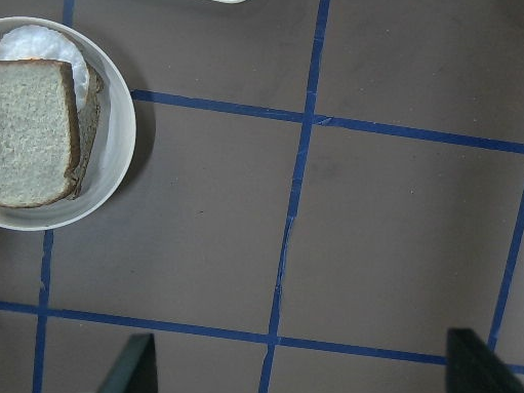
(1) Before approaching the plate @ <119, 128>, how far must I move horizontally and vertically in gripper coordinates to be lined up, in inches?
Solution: It's 6.0 in left and 2.5 in up.
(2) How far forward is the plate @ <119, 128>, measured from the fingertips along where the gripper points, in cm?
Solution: That'd be 31.6 cm.
